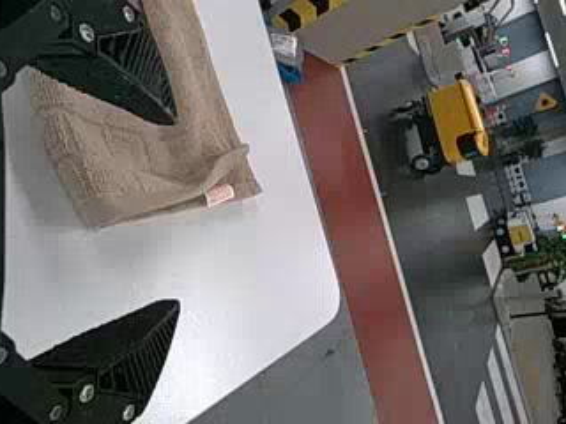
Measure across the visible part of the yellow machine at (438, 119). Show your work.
True span ≈ 74.2 cm
Endpoints: (430, 93), (454, 164)
Span in the image = √((454 - 430)² + (164 - 93)²) = 75 px
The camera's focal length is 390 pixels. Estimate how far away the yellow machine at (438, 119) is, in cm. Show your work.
Distance from the camera = focal length · true span / span in the image = 390 · 74.2 / 75 = 385.8 cm
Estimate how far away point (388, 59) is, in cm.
435.1
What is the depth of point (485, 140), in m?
3.747
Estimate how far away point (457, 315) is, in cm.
399.3
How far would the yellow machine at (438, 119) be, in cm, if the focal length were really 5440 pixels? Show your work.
Distance from the camera = focal length · true span / span in the image = 5440 · 74.2 / 75 = 5382.0 cm
